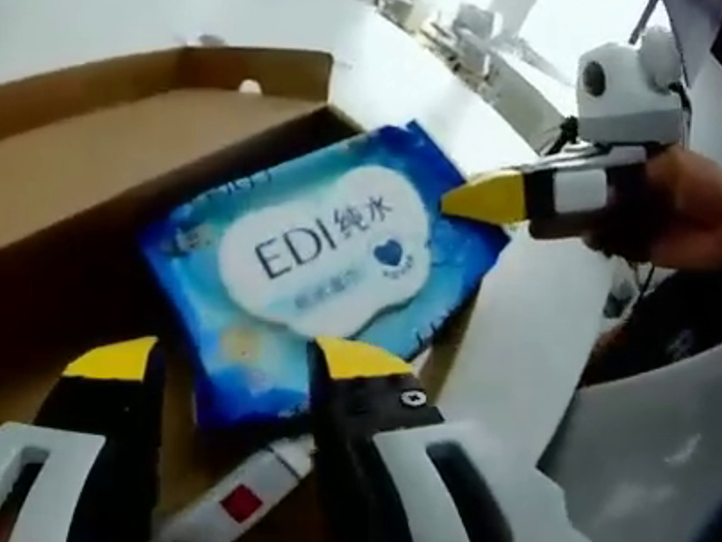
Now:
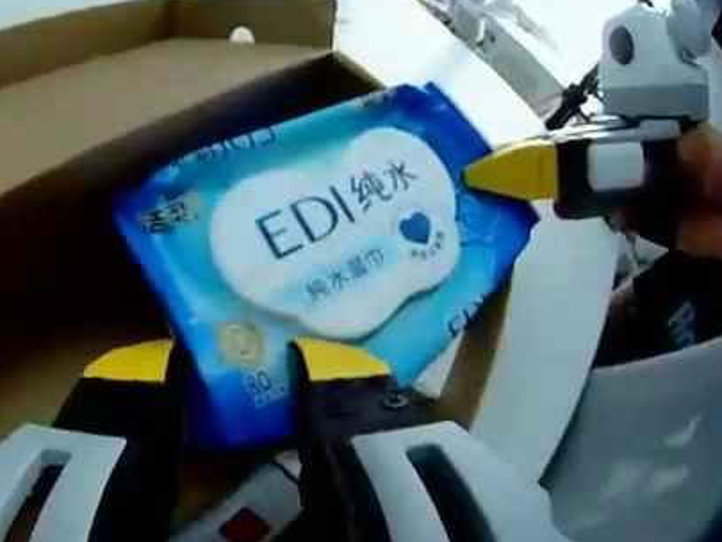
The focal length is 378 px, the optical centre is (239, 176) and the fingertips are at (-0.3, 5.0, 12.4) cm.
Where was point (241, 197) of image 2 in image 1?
[243, 228]
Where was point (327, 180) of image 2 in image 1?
[314, 214]
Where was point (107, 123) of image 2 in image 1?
[134, 169]
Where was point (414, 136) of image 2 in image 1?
[394, 172]
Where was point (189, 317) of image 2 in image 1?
[198, 324]
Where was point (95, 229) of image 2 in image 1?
[122, 254]
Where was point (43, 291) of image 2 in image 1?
[74, 304]
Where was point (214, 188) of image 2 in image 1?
[222, 221]
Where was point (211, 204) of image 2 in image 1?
[219, 234]
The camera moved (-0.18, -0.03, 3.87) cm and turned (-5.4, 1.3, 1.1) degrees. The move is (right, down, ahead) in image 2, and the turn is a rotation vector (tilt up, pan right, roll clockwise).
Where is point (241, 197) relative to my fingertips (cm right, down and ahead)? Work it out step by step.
In image 1: (243, 228)
Lens distortion: small
With the camera's turn undone = (243, 228) rotated by (5.4, -1.3, -1.1) degrees = (235, 192)
Disparity in x = 235 - 241 = -6 px, too small to triangulate
Depth ~ 13.5 cm
Right of the camera = (x - centre x) * depth / focal length = (241 - 239) * 13.5 / 378 = 0.1 cm
Down from the camera = (y - centre y) * depth / focal length = (197 - 176) * 13.5 / 378 = 0.8 cm
From the fingertips = (right, down, depth) - fingertips = (0.1, 0.8, 13.5) - (-0.3, 5.0, 12.4) = (0.4, -4.2, 1.1) cm
Is that point where the fingertips would close? no
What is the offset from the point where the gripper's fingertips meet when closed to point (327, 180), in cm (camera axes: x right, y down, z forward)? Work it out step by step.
In image 1: (314, 214)
Lens distortion: small
With the camera's turn undone = (314, 214) rotated by (5.4, -1.3, -1.1) degrees = (305, 177)
Disparity in x = 305 - 327 = -22 px
Pixels from centre = 305 - 239 = 66 px
Depth = (focal length * move right - pixels from centre * move ahead) / disparity = (378 * (-0.18) - 66 * 3.87) / (-22) = (-68.04 - 255.42) / (-22) = -323.46 / (-22) = 14.7 cm
Right of the camera = (x - centre x) * depth / focal length = (327 - 239) * 14.7 / 378 = 3.4 cm
Down from the camera = (y - centre y) * depth / focal length = (180 - 176) * 14.7 / 378 = 0.2 cm
From the fingertips = (right, down, depth) - fingertips = (3.4, 0.2, 14.7) - (-0.3, 5.0, 12.4) = (3.7, -4.8, 2.3) cm
Is that point where the fingertips would close? no
